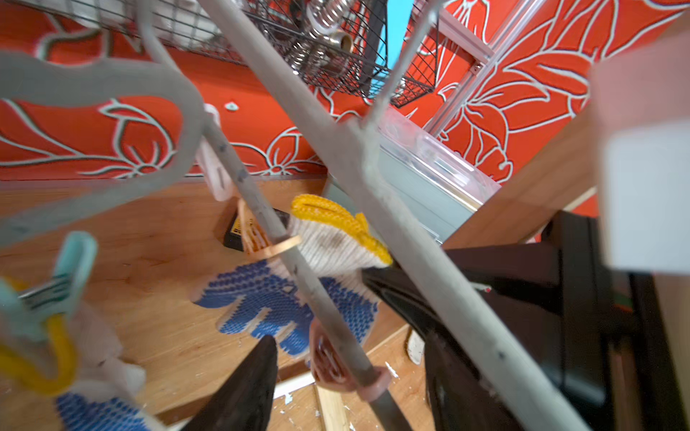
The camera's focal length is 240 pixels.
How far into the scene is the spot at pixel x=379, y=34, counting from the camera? About 0.277 m from the camera.
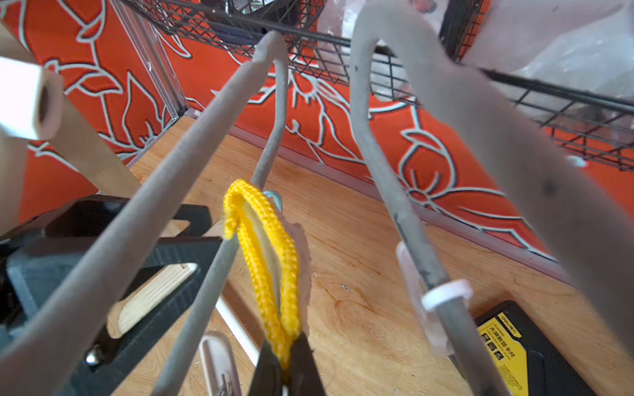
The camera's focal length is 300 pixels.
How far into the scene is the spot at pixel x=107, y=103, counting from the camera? About 0.492 m from the camera.
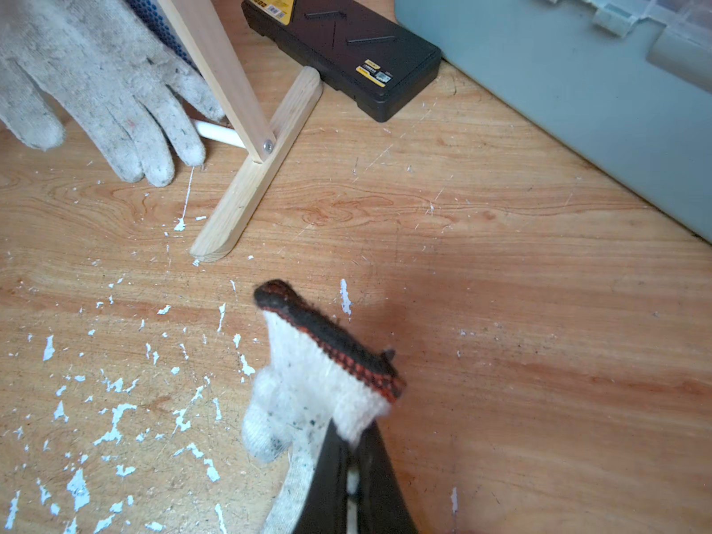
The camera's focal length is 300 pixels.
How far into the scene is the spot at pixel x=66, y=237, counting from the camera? About 0.290 m from the camera.
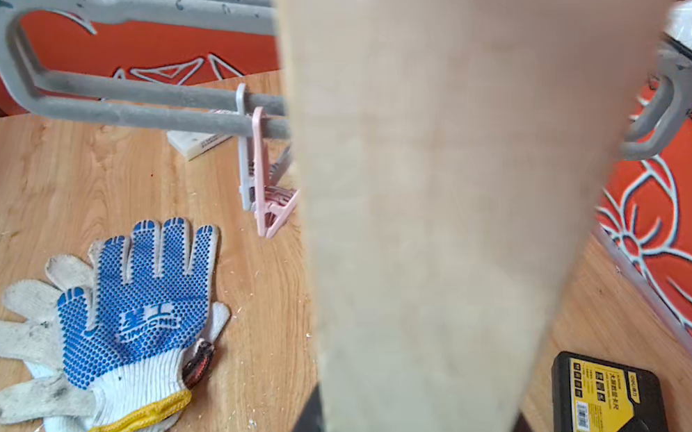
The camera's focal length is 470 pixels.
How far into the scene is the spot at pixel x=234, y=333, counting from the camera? About 0.488 m from the camera.
